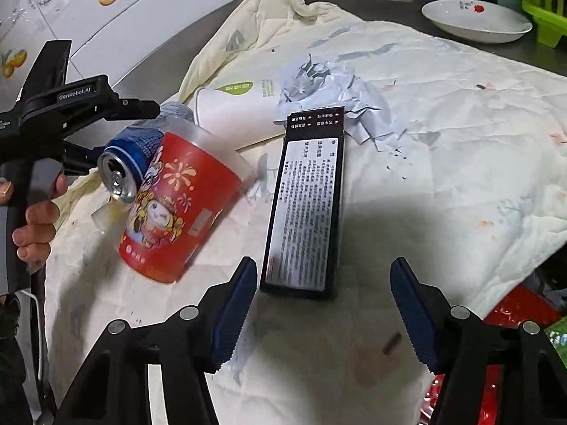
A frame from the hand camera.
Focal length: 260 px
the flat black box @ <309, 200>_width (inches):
1.7
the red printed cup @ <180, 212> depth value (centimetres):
16.8
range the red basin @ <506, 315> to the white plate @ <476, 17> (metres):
0.506
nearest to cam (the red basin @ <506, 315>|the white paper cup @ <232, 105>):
white paper cup
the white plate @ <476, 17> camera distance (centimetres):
32.1
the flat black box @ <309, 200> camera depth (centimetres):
16.1
